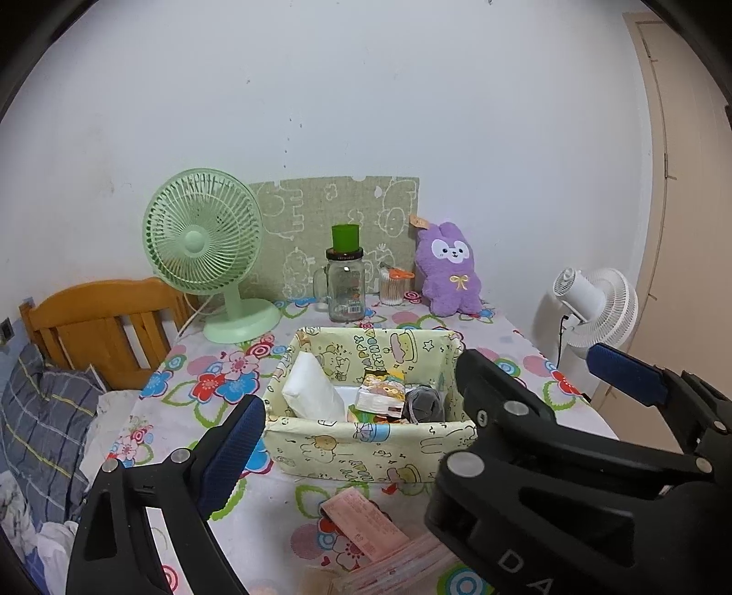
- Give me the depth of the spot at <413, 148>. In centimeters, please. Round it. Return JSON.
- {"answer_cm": 54}
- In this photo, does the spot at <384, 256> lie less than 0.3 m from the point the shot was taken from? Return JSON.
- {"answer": false}
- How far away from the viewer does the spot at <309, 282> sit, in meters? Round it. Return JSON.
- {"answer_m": 0.65}
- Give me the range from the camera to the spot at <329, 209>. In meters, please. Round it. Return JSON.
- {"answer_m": 0.58}
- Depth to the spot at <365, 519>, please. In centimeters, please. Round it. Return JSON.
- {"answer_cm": 21}
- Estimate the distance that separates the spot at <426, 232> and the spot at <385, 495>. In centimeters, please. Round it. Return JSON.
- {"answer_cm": 53}
